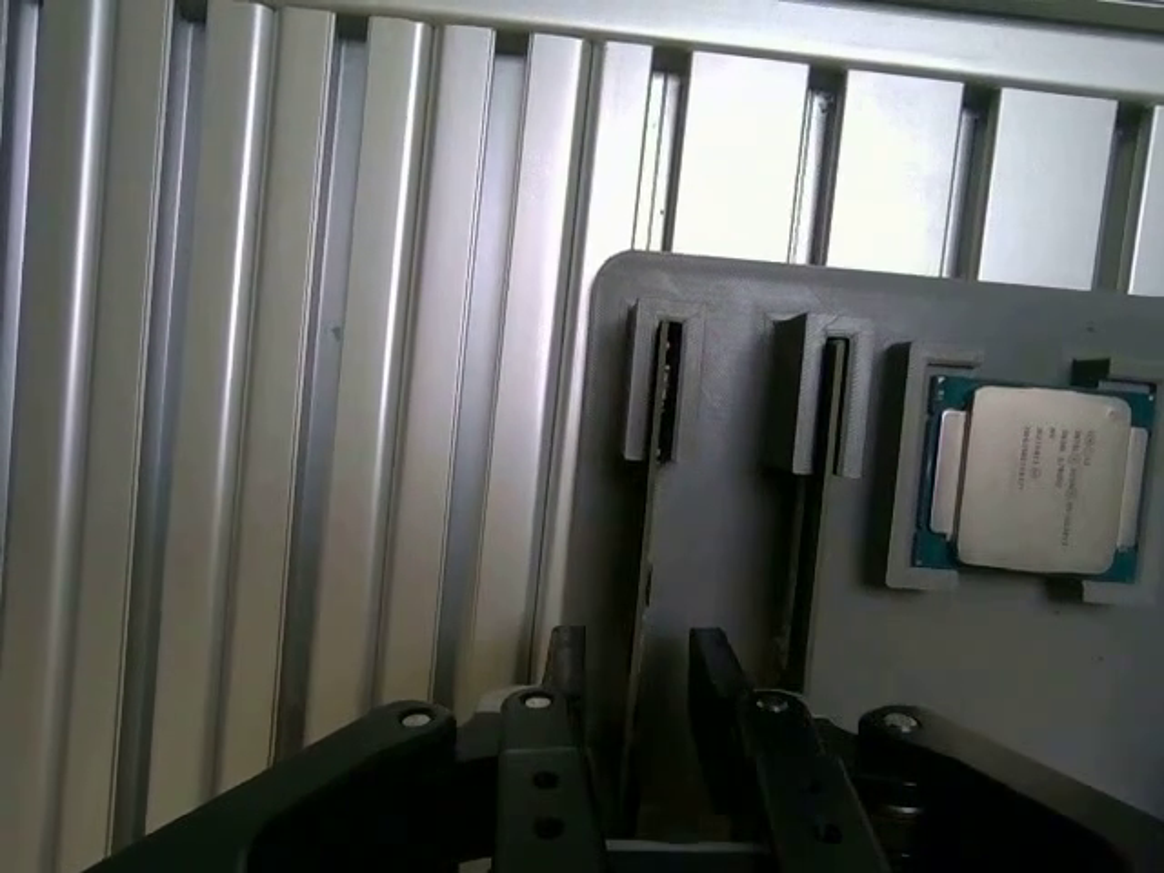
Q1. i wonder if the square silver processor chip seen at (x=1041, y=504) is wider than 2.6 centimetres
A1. Yes

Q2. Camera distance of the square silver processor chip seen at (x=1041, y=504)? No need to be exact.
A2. About 0.16 metres

